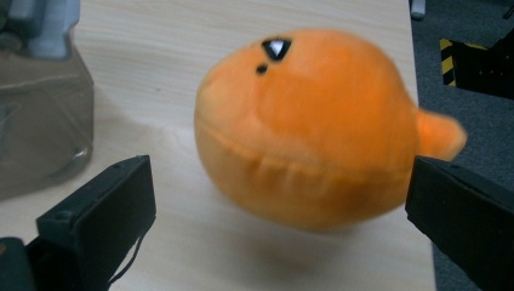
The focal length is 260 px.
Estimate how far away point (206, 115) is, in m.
0.13
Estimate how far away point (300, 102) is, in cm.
11.8
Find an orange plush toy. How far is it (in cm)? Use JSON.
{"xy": [313, 129], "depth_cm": 11.4}
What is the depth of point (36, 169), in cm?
20.3
